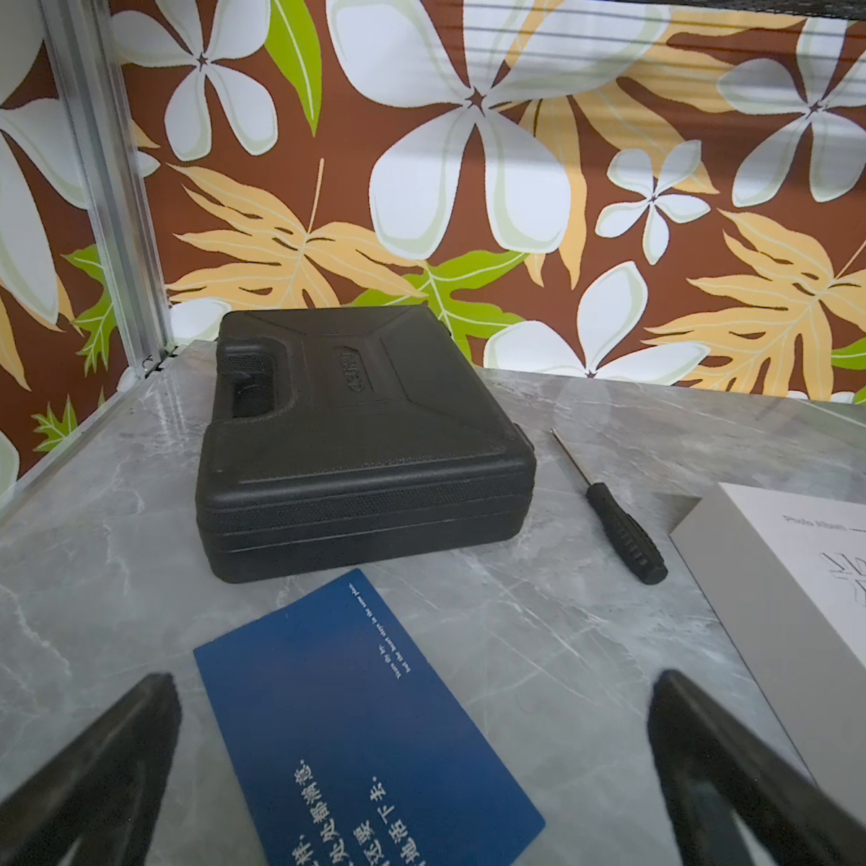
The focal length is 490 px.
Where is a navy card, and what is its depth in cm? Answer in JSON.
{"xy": [357, 720], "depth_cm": 21.6}
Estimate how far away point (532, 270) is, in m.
0.475
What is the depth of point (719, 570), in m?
0.280
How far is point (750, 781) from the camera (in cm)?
6.8
